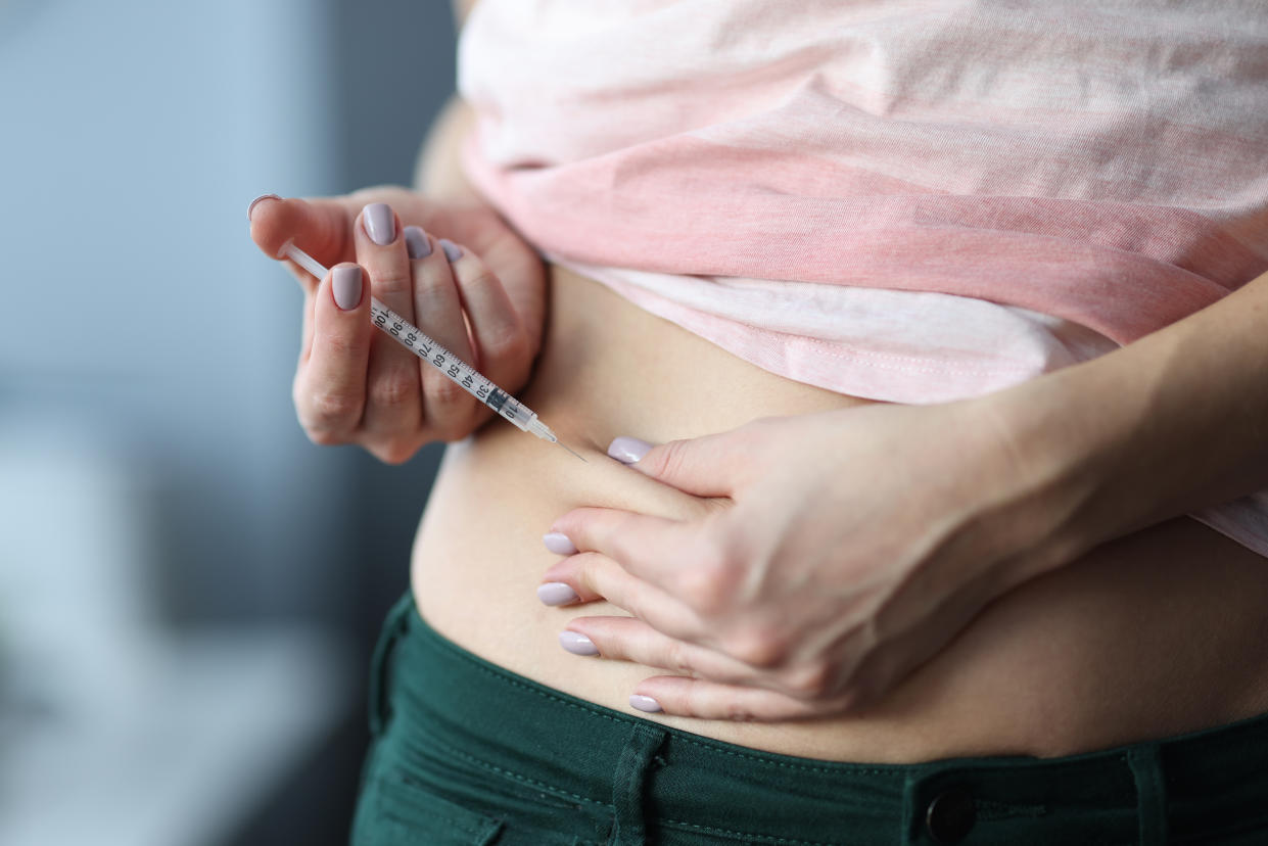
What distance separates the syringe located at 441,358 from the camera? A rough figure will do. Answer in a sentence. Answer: Judging by eye, the syringe located at 441,358 is 39 cm from the camera.
